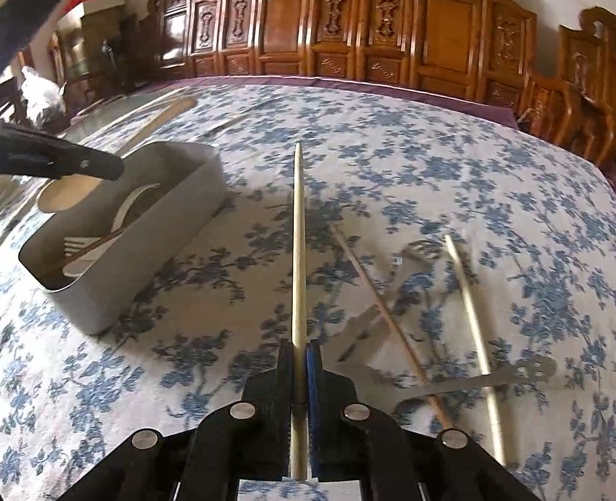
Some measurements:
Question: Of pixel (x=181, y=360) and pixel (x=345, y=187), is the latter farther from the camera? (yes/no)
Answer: yes

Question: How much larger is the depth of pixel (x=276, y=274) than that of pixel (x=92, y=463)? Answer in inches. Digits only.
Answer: 4.4

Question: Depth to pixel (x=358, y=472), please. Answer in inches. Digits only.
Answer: 2.5

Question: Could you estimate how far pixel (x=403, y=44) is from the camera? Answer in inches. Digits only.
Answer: 39.3

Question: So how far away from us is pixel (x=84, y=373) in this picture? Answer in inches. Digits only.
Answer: 6.8

